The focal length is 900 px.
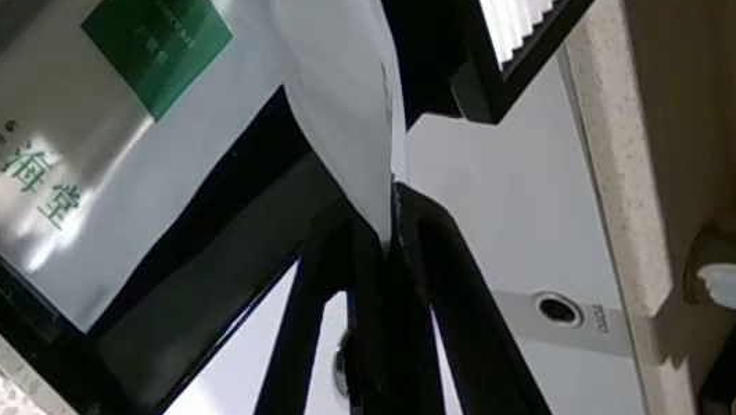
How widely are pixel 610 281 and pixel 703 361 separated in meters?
0.131

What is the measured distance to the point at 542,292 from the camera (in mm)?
538

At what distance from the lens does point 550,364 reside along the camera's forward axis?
588 mm

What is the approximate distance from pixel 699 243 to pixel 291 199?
0.377 meters

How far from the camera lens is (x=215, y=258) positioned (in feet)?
0.680

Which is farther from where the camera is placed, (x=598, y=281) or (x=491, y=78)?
(x=598, y=281)

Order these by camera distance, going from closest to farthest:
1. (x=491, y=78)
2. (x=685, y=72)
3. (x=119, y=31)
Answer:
(x=119, y=31), (x=491, y=78), (x=685, y=72)

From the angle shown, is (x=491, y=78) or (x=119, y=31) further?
(x=491, y=78)

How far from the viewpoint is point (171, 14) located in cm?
19.3

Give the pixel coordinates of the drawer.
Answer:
(82, 362)

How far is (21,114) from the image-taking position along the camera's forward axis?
0.171 meters

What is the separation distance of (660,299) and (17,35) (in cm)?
41.6

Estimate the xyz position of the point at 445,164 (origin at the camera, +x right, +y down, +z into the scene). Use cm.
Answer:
(4.1, -2.2, 50.0)

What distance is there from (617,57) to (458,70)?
22.4 cm

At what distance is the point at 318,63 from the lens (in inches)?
5.27

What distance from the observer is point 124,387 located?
0.183 metres

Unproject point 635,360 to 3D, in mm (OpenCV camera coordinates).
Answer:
(156, 90, 537)

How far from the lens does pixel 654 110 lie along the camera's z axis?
0.455 m
